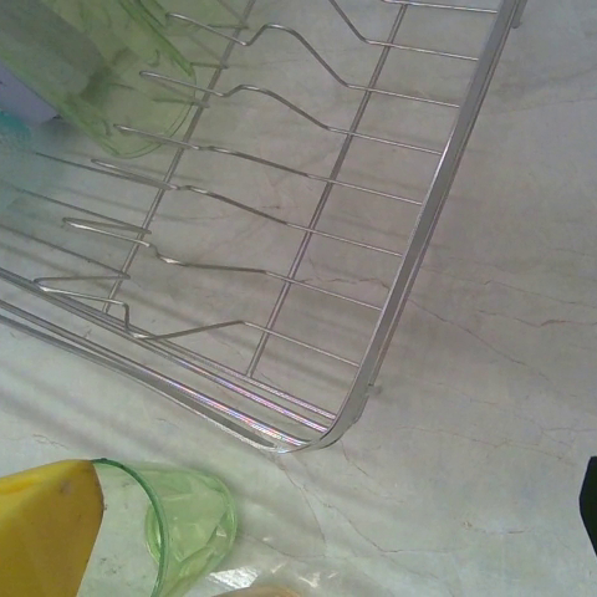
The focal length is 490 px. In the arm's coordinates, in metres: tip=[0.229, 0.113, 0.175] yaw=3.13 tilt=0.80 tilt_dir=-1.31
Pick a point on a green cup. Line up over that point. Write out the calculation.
Green cup: pixel (178, 529)
Going straight down, the gripper lands at: (430, 465)
Offset right in the picture: about -0.102 m
Offset up in the picture: about -0.024 m
Picture right, in the arm's axes = (cos(yaw), sin(yaw)) = (cos(3.13), sin(3.13)) = (-1.000, 0.012)
Picture up, in the arm's axes = (-sin(yaw), cos(yaw)) = (-0.012, -1.000)
Move = offset right * picture right + offset up * picture up = -0.102 * (-1.000, 0.012) + (-0.024) * (-0.012, -1.000) = (0.102, 0.023) m
Target = tip + move = (0.229, 0.113) + (0.102, 0.023) = (0.331, 0.136) m
Length of the move = sqrt(0.102^2 + 0.023^2) = 0.105 m
Already lined up (within 0.02 m)? 0.105 >= 0.02, so no
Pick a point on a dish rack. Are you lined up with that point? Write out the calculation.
Dish rack: pixel (421, 249)
Going straight down, the gripper lands at: (430, 465)
Offset right in the picture: about 0.004 m
Offset up in the picture: about 0.113 m
Picture right, in the arm's axes = (cos(yaw), sin(yaw)) = (cos(3.13), sin(3.13)) = (-1.000, 0.012)
Picture up, in the arm's axes = (-sin(yaw), cos(yaw)) = (-0.012, -1.000)
Move = offset right * picture right + offset up * picture up = 0.004 * (-1.000, 0.012) + 0.113 * (-0.012, -1.000) = (-0.005, -0.113) m
Target = tip + move = (0.229, 0.113) + (-0.005, -0.113) = (0.224, 0.000) m
Length of the move = sqrt((-0.005)^2 + (-0.113)^2) = 0.113 m
Lined up (within 0.02 m)? 0.113 >= 0.02, so no
